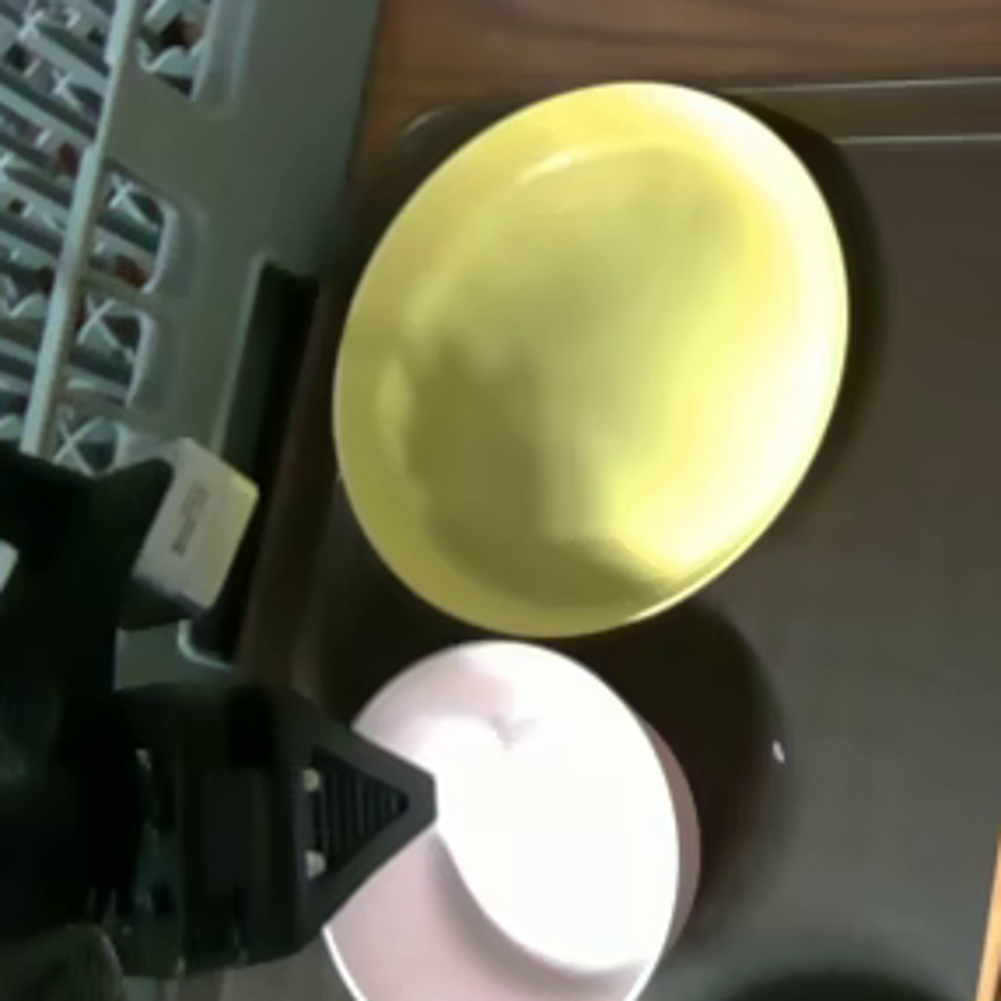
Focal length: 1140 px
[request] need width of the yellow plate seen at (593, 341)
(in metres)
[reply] Just about 0.185 metres.
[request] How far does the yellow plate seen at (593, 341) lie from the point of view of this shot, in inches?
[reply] Roughly 15.1 inches from the viewpoint.
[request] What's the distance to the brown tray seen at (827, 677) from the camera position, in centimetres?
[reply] The camera is 33.6 centimetres from the brown tray seen at (827, 677).
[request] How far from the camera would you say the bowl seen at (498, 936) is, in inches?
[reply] Close to 14.3 inches.
